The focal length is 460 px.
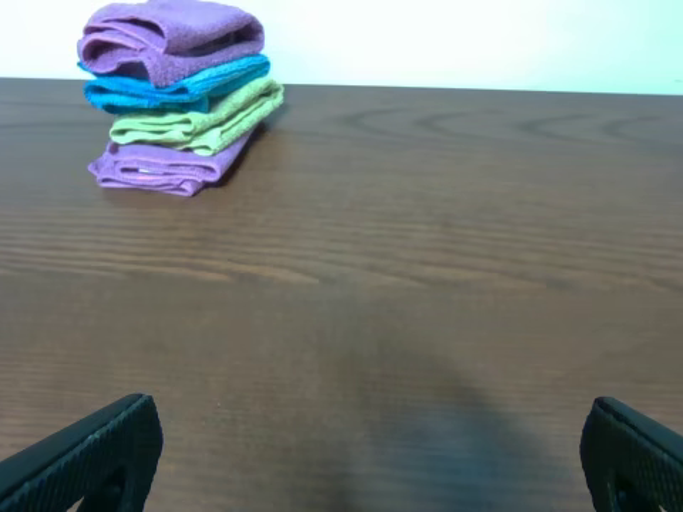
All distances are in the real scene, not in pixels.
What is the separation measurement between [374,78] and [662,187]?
361mm

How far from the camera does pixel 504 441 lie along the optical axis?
0.780ft

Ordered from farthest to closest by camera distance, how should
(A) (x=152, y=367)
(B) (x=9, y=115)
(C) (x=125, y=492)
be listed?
1. (B) (x=9, y=115)
2. (A) (x=152, y=367)
3. (C) (x=125, y=492)

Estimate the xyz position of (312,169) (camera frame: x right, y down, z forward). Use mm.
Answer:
(-27, -82, 442)

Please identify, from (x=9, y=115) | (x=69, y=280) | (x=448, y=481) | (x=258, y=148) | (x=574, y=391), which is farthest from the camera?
(x=9, y=115)

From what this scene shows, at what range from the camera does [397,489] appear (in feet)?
0.73

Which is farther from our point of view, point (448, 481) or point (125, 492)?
point (448, 481)

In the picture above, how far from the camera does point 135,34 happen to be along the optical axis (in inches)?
14.44

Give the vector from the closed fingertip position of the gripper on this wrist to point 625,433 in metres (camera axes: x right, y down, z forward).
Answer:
(0.045, -0.003, -0.017)

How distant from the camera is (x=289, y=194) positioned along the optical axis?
414 millimetres

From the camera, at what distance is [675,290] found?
313mm

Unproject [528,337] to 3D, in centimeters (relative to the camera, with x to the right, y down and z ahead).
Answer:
(11.9, 5.2, 28.7)

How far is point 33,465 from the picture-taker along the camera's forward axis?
0.216 feet

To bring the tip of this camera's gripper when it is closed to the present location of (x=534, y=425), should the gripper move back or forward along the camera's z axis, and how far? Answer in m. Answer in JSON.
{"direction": "forward", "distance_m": 0.149}

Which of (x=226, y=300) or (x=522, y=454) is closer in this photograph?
(x=522, y=454)

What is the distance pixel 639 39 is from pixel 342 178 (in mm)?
425

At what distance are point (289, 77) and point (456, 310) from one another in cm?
43.7

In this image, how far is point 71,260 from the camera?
13.93 inches

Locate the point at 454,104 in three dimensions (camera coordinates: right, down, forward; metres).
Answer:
(0.136, -0.182, 0.548)

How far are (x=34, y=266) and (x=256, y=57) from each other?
28.8 centimetres

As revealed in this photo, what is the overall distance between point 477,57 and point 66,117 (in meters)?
0.49

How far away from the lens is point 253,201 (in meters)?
0.41

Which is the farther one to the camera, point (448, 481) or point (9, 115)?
point (9, 115)

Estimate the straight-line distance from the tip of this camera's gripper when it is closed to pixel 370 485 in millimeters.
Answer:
152

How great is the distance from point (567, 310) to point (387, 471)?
16.5 cm

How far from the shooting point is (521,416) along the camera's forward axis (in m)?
0.25

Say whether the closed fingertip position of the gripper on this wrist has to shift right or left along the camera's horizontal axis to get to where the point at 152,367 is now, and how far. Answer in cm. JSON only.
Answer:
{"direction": "left", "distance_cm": 11.6}
